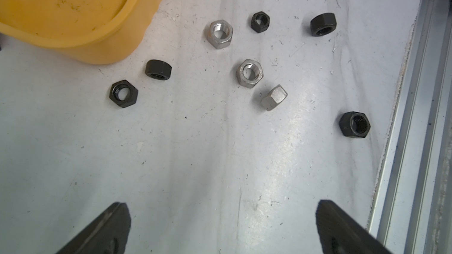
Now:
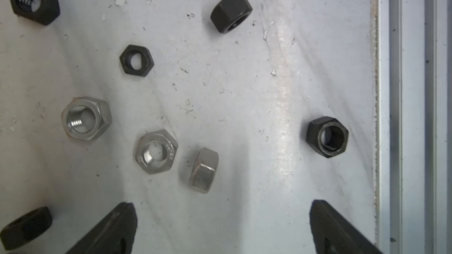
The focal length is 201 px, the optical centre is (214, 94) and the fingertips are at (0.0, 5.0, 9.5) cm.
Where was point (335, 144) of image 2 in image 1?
[358, 131]
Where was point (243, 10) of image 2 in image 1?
[333, 23]
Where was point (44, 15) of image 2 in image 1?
out of view
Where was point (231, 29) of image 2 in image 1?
[316, 35]
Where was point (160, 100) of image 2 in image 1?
[261, 50]
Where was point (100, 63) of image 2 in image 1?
[237, 14]
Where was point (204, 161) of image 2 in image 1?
[274, 94]
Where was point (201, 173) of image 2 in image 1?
[269, 100]
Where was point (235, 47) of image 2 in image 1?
[314, 46]
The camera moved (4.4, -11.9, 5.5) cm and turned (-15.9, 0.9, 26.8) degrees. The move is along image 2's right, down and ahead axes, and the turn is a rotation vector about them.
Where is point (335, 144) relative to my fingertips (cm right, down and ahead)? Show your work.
Same point in image 1: (358, 131)
Lens distortion: small
Corrected for the turn = (358, 131) rotated by (15.9, -0.9, -26.8) degrees = (346, 7)
Parallax in y = 7 - 144 = -137 px
Pixels from centre = 7 - 94 = -87 px
Depth = (focal length * move down - pixels from centre * move ahead) / parallax = (201 * (-11.9) - (-87) * 5.5) / (-137) = (-2391.9 - (-478.5)) / (-137) = -1913.4 / (-137) = 14.0 cm
Right of the camera: about 8.4 cm
Down from the camera: about 3.2 cm
Offset = (right, down, depth) - fingertips = (8.4, 3.2, 14.0) - (0.0, 5.0, 9.5) = (8.4, -1.8, 4.5) cm
Is that point where the fingertips would close? no
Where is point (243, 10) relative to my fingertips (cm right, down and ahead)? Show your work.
Same point in image 1: (333, 23)
Lens distortion: small
Corrected for the turn = (333, 23) rotated by (15.9, -0.9, -26.8) degrees = (284, -104)
Parallax in y = -104 - 10 = -114 px
Pixels from centre = -104 - 94 = -198 px
Depth = (focal length * move down - pixels from centre * move ahead) / parallax = (201 * (-11.9) - (-198) * 5.5) / (-114) = (-2391.9 - (-1089)) / (-114) = -1302.9 / (-114) = 11.4 cm
Right of the camera: about 1.7 cm
Down from the camera: about -4.5 cm
Offset = (right, down, depth) - fingertips = (1.7, -4.5, 11.4) - (0.0, 5.0, 9.5) = (1.7, -9.5, 1.9) cm
Is that point where the fingertips would close? no
